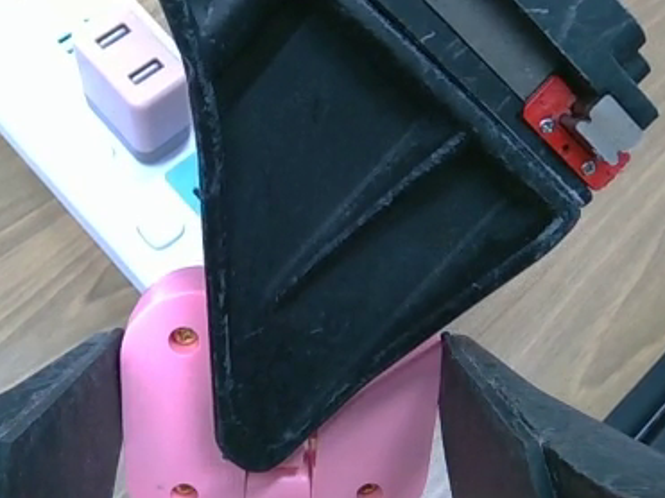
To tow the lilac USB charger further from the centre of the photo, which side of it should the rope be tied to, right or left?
left
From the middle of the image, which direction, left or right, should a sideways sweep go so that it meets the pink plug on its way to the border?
left
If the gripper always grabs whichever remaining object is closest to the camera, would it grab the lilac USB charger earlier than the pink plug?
no
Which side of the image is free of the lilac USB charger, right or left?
right
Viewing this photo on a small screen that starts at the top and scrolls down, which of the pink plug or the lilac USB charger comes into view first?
the lilac USB charger
